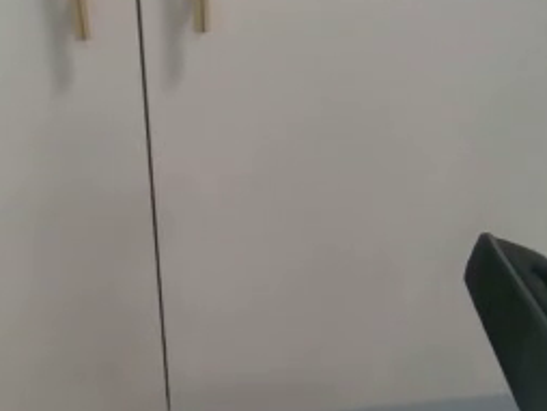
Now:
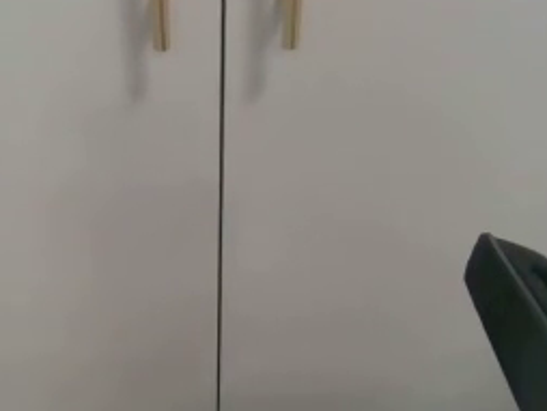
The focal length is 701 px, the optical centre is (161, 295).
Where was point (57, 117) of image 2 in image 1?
out of view
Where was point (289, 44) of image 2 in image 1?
[201, 28]
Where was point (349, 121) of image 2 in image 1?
[264, 99]
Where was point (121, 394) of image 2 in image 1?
[73, 380]
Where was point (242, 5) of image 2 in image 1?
out of view
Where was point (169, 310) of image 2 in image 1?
[111, 293]
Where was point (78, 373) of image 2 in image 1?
[29, 361]
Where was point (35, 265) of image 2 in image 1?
out of view
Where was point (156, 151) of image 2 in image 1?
[85, 138]
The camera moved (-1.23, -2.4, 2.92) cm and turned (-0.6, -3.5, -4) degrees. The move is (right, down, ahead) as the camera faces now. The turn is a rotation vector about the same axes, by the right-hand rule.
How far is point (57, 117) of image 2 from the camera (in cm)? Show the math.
In image 1: out of view, so can't triangulate
Depth ≈ 49.2 cm
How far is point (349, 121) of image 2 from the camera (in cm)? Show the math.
In image 1: (264, 99)
Lens distortion: small
Corrected for the turn = (264, 99) rotated by (0.6, 3.5, 4) degrees = (322, 98)
Parallax in x = 322 − 349 = -27 px
Pixels from centre = 322 − 161 = 161 px
Depth = (focal length × move right − pixels from centre × move ahead) / parallax = (701 × (-1.23) − 161 × 2.92) / (-27) = (-862.23 − 470.12) / (-27) = -1332.35 / (-27) = 49.3 cm
